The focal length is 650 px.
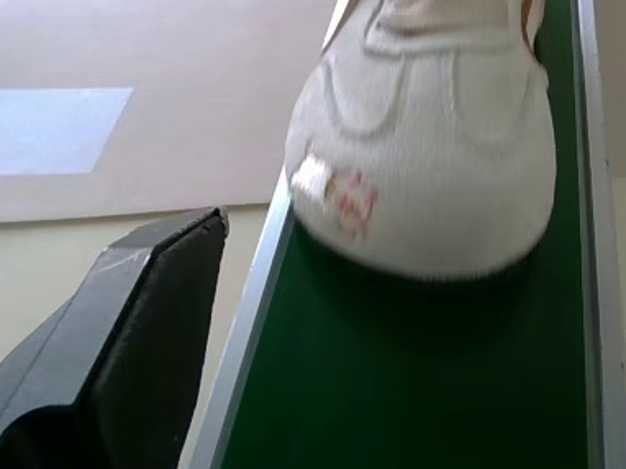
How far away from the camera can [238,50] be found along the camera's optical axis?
0.31 m

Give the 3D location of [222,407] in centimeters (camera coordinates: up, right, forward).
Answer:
(-3.6, -1.9, 14.2)

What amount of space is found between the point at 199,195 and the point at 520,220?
0.15 meters

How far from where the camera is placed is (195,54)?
0.32 m

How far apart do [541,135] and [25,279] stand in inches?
7.21

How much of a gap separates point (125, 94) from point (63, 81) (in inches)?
1.40

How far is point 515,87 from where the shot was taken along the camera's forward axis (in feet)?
0.48

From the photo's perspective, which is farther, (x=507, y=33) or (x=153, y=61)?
(x=153, y=61)

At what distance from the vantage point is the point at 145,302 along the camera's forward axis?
7.5 centimetres

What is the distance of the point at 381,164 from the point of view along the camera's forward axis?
145 millimetres

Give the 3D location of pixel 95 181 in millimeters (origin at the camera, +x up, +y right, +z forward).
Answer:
(22, -86, 268)

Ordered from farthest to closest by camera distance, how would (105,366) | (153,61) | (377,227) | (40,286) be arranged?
(153,61) → (40,286) → (377,227) → (105,366)

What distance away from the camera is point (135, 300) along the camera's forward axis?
74 mm

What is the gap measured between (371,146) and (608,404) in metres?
0.07

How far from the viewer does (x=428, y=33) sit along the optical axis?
152 mm

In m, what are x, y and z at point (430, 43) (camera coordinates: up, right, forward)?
(0.046, 0.028, 0.150)

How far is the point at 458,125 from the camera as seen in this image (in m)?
0.14

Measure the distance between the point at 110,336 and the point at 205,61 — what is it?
10.27 inches

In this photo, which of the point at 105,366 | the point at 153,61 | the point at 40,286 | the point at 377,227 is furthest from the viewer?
the point at 153,61

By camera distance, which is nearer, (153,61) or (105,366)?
(105,366)

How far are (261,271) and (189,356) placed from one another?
79 mm

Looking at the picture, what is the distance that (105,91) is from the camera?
305 millimetres

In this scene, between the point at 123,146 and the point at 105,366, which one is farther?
the point at 123,146
